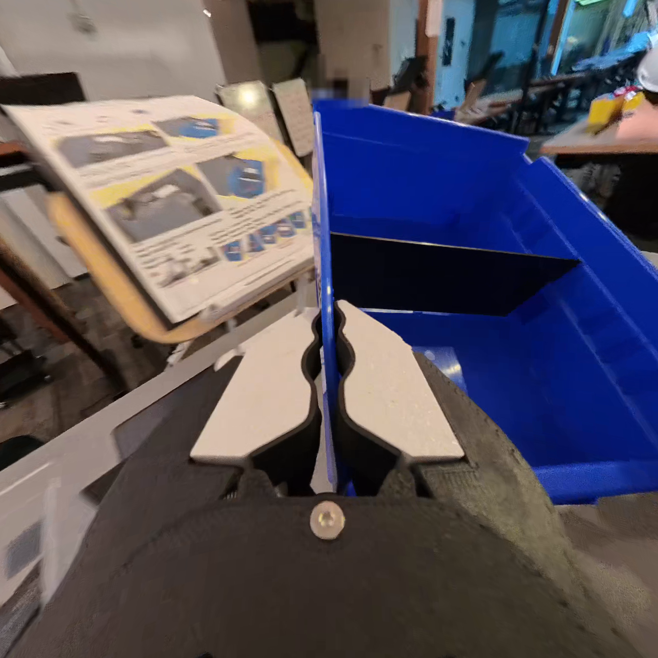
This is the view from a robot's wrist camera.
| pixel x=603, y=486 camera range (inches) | 5.4 |
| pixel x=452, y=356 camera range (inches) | 9.0 |
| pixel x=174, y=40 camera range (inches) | 128.5 |
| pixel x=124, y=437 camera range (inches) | 16.8 |
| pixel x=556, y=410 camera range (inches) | 8.3 |
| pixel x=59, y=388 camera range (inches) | 68.9 |
